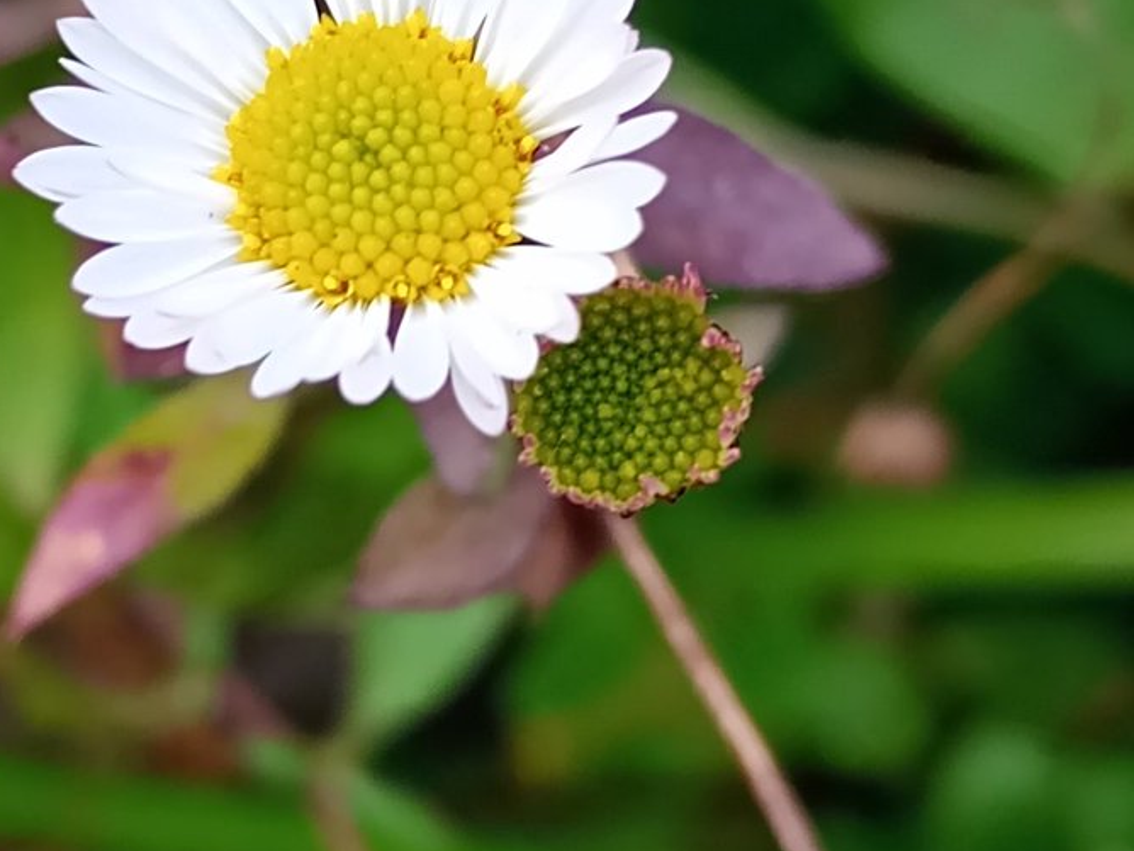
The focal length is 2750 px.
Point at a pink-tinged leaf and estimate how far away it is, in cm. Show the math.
Position in the image: (146, 490)
Edges: (9, 608), (282, 398)
Size in the image = √((282 - 9)² + (608 - 398)²) = 344 px
True size ≈ 1.1 cm
Distance = focal length · true size / size in the image = 2750 · 1.1 / 344 = 8.8 cm
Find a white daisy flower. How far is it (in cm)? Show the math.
Position in the image: (353, 123)
Edges: (17, 172), (659, 80)
Size in the image = √((659 - 17)² + (172 - 80)²) = 649 px
True size ≈ 1.9 cm
Distance = focal length · true size / size in the image = 2750 · 1.9 / 649 = 8.1 cm
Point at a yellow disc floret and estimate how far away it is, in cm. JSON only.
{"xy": [377, 162], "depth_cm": 7.9}
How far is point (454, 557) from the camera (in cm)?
8.3
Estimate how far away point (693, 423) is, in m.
0.075
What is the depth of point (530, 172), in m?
0.079
